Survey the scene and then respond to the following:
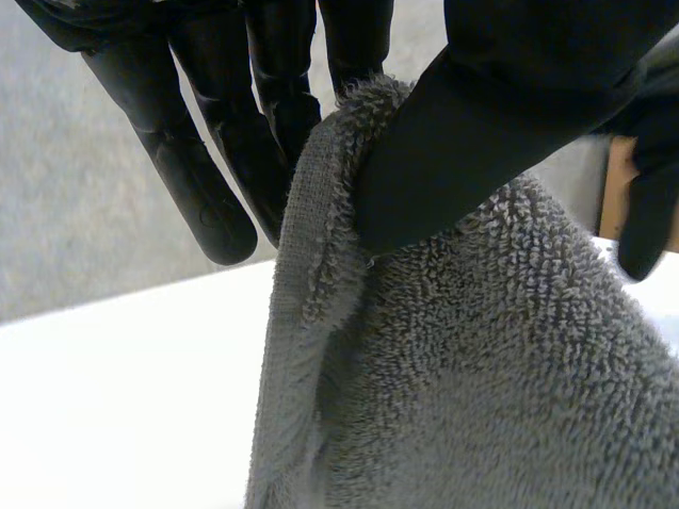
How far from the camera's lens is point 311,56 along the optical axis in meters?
0.751

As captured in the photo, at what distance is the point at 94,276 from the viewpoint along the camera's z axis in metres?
0.664

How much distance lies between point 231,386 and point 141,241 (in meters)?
0.371

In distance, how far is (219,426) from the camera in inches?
14.72

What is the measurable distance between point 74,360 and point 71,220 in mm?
236

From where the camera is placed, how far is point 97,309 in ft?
2.107

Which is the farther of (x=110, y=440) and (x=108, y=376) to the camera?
(x=108, y=376)

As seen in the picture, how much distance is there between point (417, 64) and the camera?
867 millimetres

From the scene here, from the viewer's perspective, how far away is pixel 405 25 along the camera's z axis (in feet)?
2.716

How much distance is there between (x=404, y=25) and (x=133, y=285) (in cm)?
70.5

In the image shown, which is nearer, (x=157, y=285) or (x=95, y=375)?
(x=95, y=375)

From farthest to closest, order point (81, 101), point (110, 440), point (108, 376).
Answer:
point (81, 101) → point (108, 376) → point (110, 440)

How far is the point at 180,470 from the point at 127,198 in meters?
0.471

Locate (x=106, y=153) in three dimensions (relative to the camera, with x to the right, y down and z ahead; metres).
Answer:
(-0.353, -0.153, 0.632)

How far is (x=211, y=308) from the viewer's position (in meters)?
0.615

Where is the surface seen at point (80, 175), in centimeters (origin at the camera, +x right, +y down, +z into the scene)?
(-38.7, -11.9, 62.2)

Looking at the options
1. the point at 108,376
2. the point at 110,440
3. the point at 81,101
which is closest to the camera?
the point at 110,440

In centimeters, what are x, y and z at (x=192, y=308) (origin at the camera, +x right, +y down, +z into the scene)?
(-21.8, 8.0, 62.1)

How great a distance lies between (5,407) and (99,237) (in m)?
0.296

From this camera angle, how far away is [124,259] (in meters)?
0.680

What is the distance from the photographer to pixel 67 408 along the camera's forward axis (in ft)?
1.359

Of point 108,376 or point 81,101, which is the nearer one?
point 108,376

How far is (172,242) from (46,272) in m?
0.185
